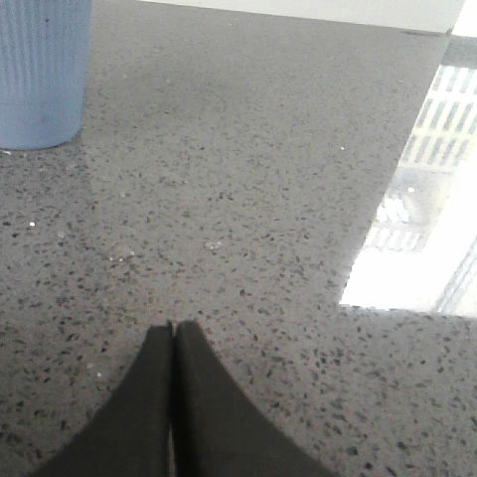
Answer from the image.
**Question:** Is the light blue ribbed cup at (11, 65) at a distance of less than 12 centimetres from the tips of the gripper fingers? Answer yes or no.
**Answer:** no

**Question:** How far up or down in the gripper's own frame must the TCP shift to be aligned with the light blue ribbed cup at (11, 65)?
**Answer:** 6.1 centimetres up

